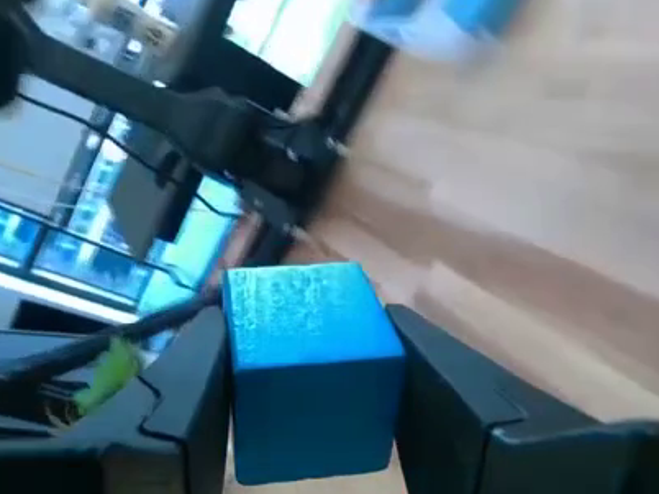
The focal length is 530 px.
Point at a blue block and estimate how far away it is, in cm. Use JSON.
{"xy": [315, 345], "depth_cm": 8.9}
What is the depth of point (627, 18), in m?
0.36
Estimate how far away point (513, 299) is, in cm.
35.5
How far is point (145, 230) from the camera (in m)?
1.03
